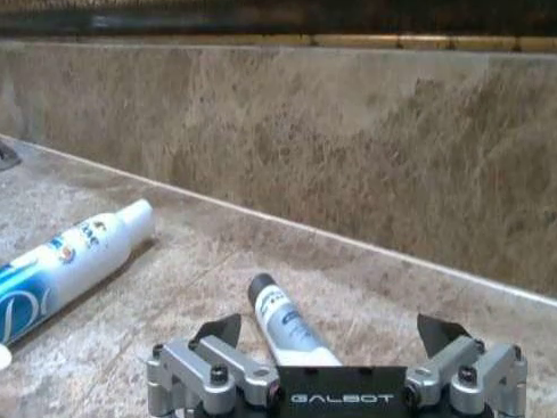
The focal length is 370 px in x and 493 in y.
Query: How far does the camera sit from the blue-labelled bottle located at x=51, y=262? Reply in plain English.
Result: The depth is 278 millimetres.
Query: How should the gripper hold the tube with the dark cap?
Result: Gently around its body, without squeezing hard.
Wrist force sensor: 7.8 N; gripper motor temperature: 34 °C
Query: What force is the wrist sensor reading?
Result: 7.8 N
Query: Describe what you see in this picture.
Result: A robot gripper marked GALBOT reaches over a brownish stone-like surface where a white and blue bottle and a pale tube with a dark cap are lying.
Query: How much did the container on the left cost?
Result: The photo can't show that.
